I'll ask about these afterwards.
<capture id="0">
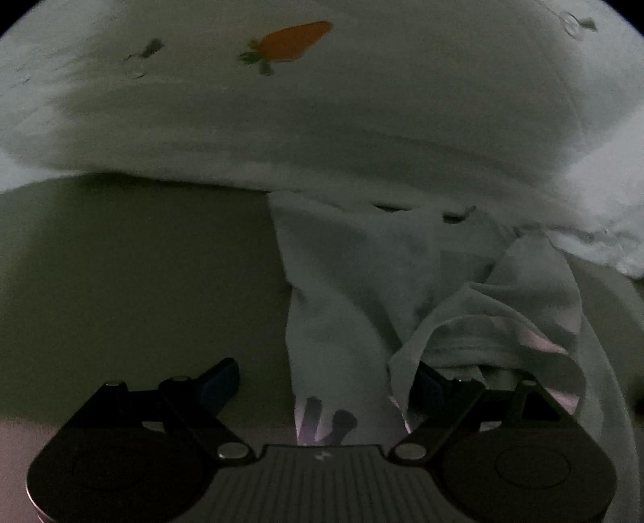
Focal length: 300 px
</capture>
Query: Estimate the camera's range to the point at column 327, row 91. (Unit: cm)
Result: 21.1 centimeters
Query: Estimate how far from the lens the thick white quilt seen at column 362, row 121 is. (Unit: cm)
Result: 23.0 centimeters
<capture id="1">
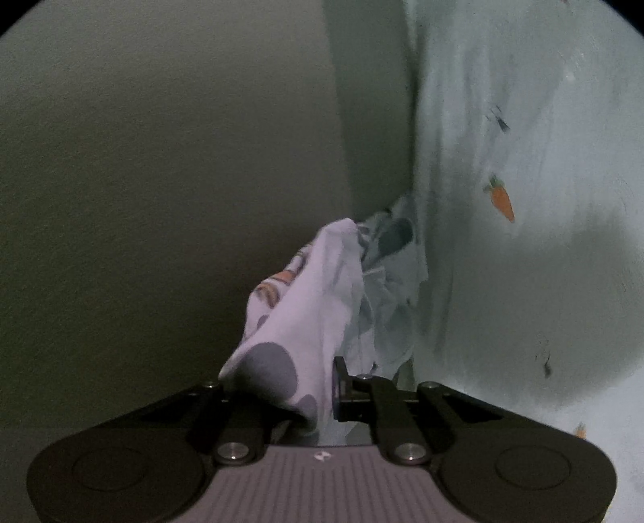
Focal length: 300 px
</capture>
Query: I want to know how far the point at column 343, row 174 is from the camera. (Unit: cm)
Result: 24.9 centimeters
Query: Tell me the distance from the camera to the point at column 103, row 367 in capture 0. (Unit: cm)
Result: 13.8 centimeters
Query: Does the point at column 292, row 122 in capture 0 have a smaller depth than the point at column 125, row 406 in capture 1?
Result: no
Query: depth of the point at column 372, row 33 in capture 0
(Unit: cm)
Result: 17.0 centimeters
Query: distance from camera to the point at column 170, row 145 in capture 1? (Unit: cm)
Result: 11.0 centimeters
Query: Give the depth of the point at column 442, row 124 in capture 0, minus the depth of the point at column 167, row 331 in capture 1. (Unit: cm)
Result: 9.7 centimeters
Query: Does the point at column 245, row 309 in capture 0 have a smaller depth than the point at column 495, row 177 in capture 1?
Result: yes
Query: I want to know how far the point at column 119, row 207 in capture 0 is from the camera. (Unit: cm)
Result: 25.0 centimeters
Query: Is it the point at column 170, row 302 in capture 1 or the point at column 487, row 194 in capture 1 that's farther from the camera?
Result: the point at column 487, row 194 in capture 1
